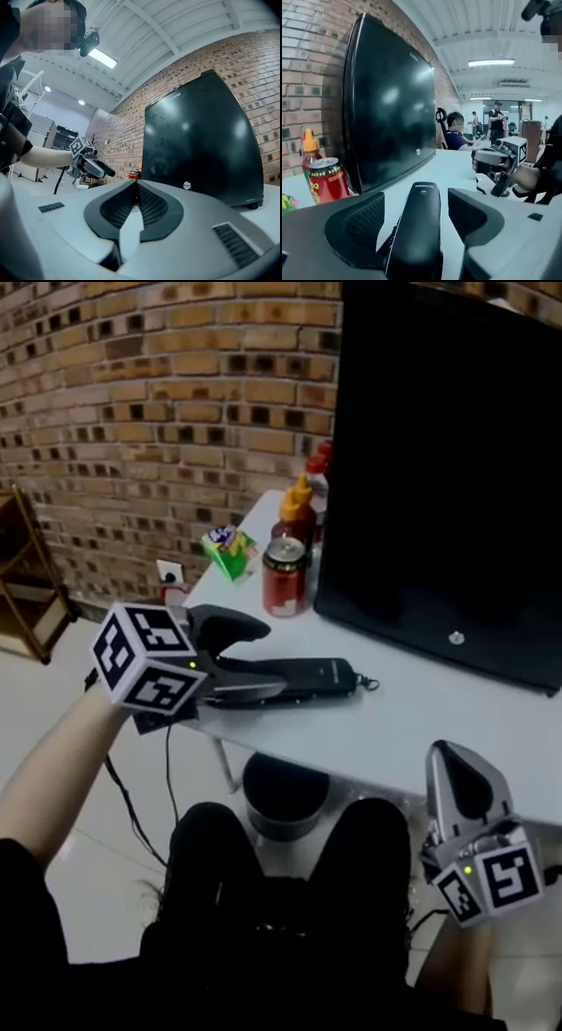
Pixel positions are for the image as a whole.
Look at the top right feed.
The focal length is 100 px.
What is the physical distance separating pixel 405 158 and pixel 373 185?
0.12 meters

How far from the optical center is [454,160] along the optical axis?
0.47m

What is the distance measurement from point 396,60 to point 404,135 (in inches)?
8.80

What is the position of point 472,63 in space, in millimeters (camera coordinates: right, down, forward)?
(1351, -2000, 2142)

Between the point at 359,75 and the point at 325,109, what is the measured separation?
9.92 inches

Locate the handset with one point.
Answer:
(418, 239)

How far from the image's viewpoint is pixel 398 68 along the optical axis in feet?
0.82

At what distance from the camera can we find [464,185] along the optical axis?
26.8 cm

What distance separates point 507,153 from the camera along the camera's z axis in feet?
0.76

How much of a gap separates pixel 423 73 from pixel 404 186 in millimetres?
430

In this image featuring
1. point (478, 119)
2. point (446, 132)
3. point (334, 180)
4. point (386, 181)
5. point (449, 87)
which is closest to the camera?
point (334, 180)

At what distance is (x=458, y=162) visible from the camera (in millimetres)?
450

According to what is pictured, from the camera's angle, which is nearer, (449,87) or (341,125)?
(341,125)

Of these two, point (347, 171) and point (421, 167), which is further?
point (421, 167)

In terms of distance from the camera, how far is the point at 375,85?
0.640 feet

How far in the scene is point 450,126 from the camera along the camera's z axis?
1.16 meters

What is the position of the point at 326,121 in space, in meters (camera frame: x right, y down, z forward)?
(-0.338, -0.069, 0.269)

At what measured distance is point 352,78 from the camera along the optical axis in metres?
0.15
